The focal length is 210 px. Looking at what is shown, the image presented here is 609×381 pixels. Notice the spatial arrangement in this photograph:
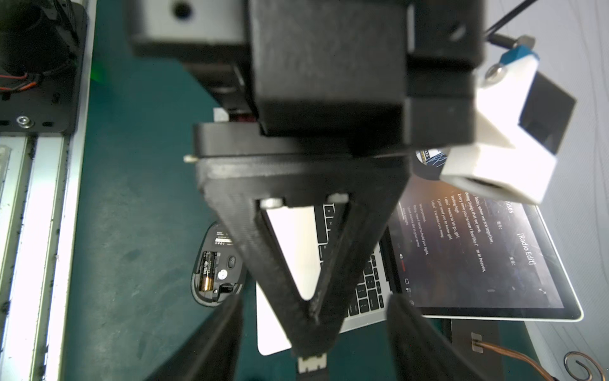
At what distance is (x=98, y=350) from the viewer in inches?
8.56

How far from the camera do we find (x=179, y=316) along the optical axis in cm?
25.0

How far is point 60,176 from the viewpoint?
25.3cm

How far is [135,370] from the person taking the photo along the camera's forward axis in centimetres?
22.3

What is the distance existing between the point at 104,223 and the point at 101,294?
0.243ft

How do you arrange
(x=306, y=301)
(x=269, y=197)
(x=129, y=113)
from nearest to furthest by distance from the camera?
1. (x=269, y=197)
2. (x=306, y=301)
3. (x=129, y=113)

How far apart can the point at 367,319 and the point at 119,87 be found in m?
0.494

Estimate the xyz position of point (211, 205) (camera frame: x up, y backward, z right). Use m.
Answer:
(-0.005, -0.061, -0.028)

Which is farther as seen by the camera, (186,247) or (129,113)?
(129,113)

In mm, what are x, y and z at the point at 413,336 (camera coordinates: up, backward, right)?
(-44, -68, 33)

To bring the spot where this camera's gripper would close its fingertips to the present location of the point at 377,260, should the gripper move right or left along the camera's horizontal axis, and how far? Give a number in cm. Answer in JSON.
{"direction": "right", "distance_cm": 12.0}

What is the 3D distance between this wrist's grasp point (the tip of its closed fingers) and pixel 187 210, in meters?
0.259

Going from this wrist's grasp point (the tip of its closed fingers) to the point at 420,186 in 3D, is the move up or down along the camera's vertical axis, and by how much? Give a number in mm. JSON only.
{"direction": "up", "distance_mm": 50}

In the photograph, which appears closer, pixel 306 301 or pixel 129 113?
pixel 306 301

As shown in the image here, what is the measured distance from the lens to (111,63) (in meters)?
0.318

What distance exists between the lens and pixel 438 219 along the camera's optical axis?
350 millimetres

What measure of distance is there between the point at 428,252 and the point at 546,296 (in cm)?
13.3

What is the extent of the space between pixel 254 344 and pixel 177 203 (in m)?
0.199

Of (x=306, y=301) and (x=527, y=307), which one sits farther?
(x=527, y=307)

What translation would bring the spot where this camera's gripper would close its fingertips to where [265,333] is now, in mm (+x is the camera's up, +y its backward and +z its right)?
(-125, -178, -58)

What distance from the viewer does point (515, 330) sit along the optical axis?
0.452m

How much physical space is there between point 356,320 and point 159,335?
258 millimetres

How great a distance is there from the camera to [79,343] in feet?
0.702

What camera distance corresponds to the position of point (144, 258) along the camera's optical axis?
25.6 centimetres

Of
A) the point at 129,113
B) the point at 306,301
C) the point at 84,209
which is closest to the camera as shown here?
the point at 306,301

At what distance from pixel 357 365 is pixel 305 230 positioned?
19.6cm

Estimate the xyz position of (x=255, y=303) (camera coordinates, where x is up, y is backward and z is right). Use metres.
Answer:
(-0.145, -0.284, -0.073)
